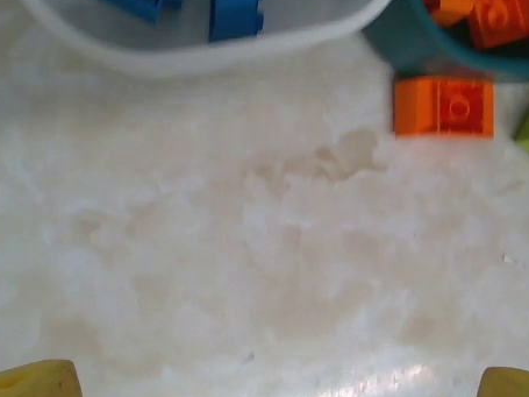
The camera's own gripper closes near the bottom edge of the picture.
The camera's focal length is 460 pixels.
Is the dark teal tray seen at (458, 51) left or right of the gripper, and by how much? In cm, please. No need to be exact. 8 right
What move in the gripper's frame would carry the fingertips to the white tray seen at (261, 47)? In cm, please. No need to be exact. 1 left, 5 up and 12 forward
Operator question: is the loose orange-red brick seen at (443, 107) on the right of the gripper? yes
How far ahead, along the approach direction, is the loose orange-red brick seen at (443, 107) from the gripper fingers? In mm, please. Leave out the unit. 192
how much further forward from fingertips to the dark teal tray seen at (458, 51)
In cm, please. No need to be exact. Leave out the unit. 15
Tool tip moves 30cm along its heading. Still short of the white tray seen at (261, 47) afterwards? no
